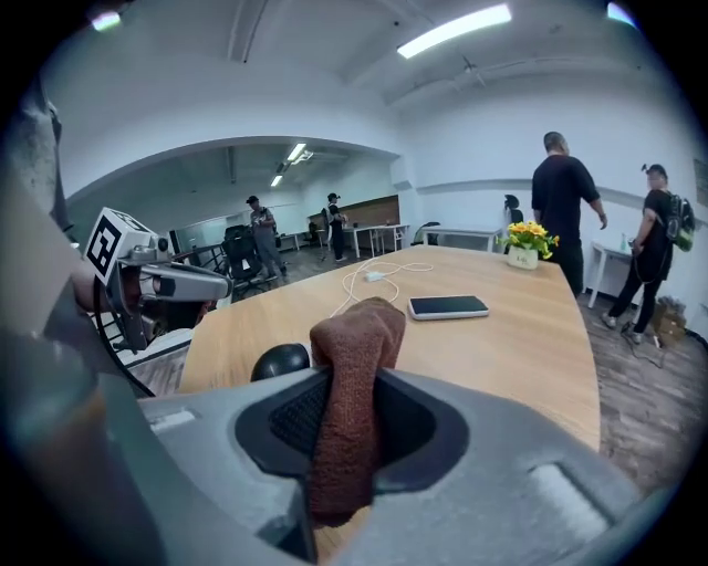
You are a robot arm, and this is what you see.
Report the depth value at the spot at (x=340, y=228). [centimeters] About 385.6 centimeters.
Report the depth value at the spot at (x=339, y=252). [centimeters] About 414.5 centimeters.
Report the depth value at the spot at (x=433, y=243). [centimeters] About 280.3 centimeters.
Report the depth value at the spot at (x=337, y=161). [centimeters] About 428.3 centimeters.
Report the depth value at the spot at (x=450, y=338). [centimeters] About 24.8 centimeters.
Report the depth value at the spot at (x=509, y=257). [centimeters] About 51.8 centimeters.
